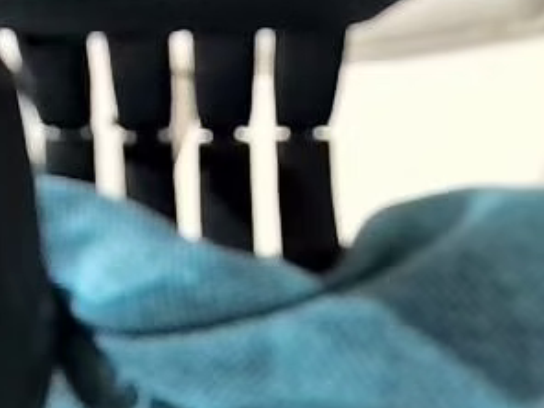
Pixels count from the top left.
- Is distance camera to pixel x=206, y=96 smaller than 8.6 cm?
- No.
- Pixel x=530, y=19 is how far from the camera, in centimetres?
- Roughly 34.2 cm.
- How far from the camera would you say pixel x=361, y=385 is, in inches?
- I'd estimate 3.8 in.
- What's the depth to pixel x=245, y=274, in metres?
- Estimated at 0.100 m.
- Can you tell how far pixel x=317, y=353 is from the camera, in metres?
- 0.097 m from the camera.
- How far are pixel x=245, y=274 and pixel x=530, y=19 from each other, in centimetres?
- Roughly 31.5 cm in a straight line.
